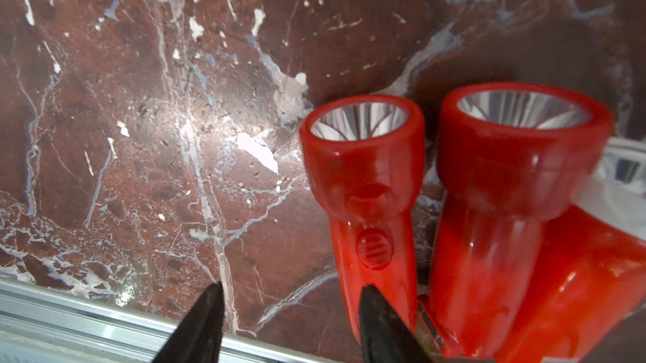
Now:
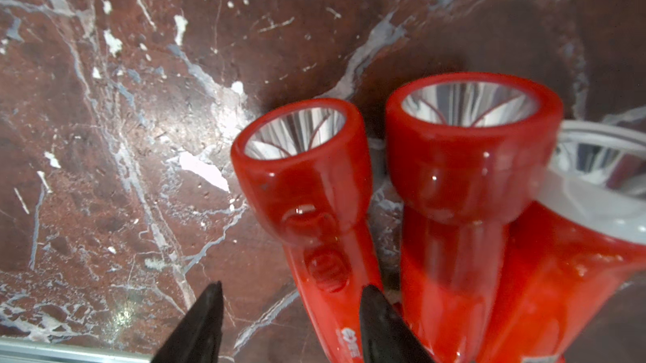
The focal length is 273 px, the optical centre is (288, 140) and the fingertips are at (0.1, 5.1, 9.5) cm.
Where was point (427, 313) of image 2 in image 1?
[456, 303]
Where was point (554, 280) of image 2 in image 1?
[585, 280]
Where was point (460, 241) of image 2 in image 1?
[500, 234]
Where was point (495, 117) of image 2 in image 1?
[548, 122]
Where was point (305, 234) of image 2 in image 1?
[358, 212]
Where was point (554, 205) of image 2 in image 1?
[593, 209]
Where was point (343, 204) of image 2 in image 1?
[397, 189]
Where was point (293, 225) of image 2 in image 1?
[353, 201]
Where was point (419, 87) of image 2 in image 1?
[474, 92]
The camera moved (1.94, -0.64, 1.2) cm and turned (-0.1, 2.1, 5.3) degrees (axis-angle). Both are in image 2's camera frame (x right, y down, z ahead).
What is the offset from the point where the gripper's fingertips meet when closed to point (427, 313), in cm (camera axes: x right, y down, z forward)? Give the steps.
In image 1: (456, 303)
Lens distortion: small
Corrected for the turn = (456, 303) rotated by (0.1, -2.1, -5.3) degrees = (456, 283)
Parallax in y = 283 - 313 = -30 px
Pixels from centre = 283 - 140 = 143 px
Depth = (focal length * move down - pixels from centre * move ahead) / parallax = (273 * (-0.64) - 143 * 1.2) / (-30) = (-174.72 - 171.6) / (-30) = -346.32 / (-30) = 11.5 cm
Right of the camera ≈ 5.8 cm
Down from the camera ≈ 6.8 cm
Offset = (right, down, depth) - fingertips = (5.8, 6.8, 11.5) - (0.1, 5.1, 9.5) = (5.7, 1.7, 2.0) cm
Between the fingers? no
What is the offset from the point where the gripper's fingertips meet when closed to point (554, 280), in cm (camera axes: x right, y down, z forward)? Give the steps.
In image 1: (585, 280)
Lens distortion: small
Corrected for the turn = (585, 280) rotated by (0.1, -2.1, -5.3) degrees = (575, 248)
Parallax in y = 248 - 280 = -32 px
Pixels from centre = 248 - 140 = 108 px
Depth = (focal length * move down - pixels from centre * move ahead) / parallax = (273 * (-0.64) - 108 * 1.2) / (-32) = (-174.72 - 129.6) / (-32) = -304.32 / (-32) = 9.5 cm
Right of the camera ≈ 9.3 cm
Down from the camera ≈ 4.6 cm
Offset = (right, down, depth) - fingertips = (9.3, 4.6, 9.5) - (0.1, 5.1, 9.5) = (9.2, -0.5, 0.0) cm
Between the fingers? no
